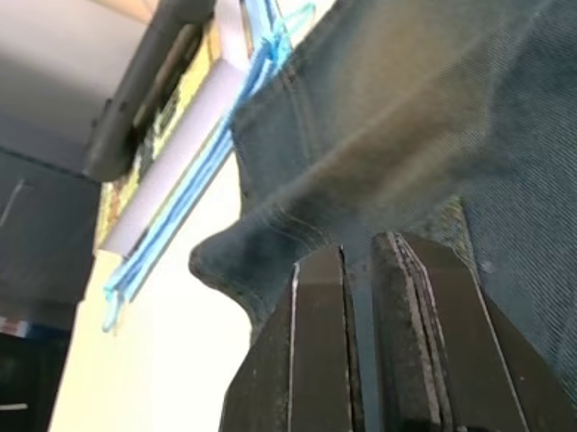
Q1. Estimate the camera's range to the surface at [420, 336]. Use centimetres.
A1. Somewhere near 6.6 centimetres.

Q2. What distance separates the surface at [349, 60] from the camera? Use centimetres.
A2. Around 29.7 centimetres.

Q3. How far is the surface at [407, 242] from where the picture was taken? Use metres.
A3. I'd say 0.085 metres.

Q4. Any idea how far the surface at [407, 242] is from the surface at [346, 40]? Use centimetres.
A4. Somewhere around 24.2 centimetres.

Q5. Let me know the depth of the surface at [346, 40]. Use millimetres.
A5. Maybe 306 millimetres.

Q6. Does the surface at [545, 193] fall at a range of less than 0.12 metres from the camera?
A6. no

